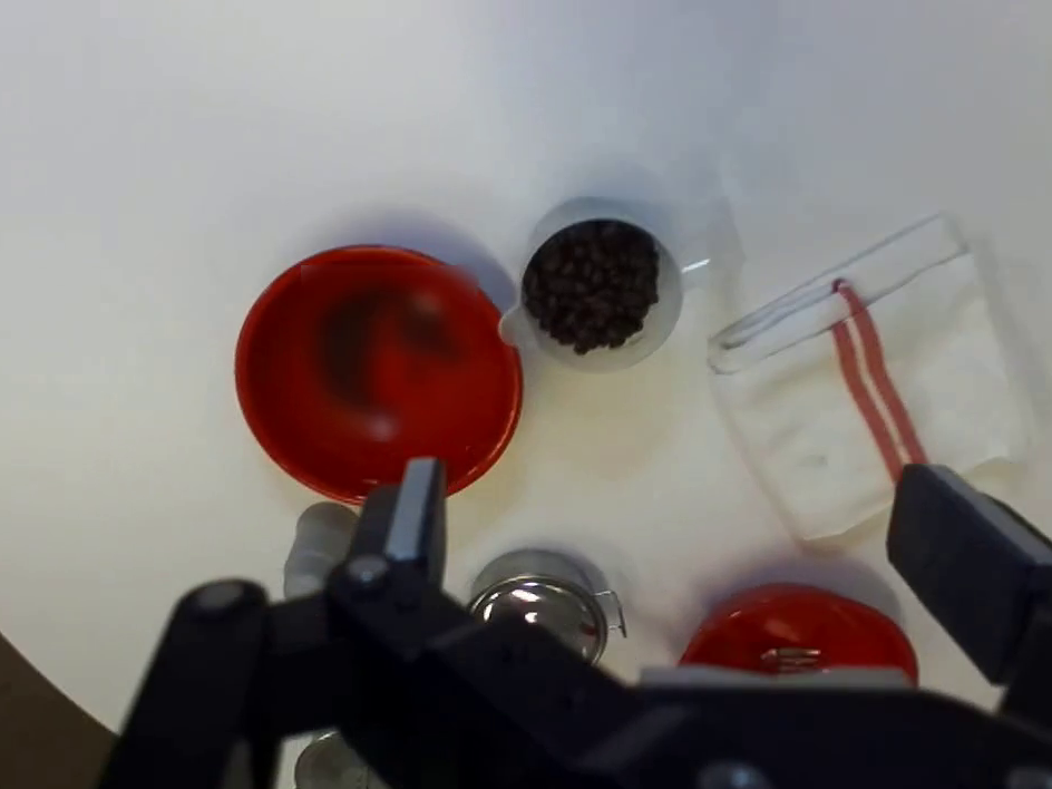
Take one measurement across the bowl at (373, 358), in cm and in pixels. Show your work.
Real size: about 16.7 cm
Opposite edges: (237, 386), (517, 357)
Apparent size = sqrt((517 - 237)^2 + (386 - 357)^2) = 281 px
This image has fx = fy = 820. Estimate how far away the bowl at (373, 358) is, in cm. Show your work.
Distance from the camera = focal length * real size / apparent size = 820 * 16.7 / 281 = 48.7 cm
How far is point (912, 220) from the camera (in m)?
0.482
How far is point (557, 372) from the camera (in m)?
0.527
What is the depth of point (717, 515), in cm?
57.3
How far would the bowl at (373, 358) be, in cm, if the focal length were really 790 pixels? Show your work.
Distance from the camera = focal length * real size / apparent size = 790 * 16.7 / 281 = 47.0 cm
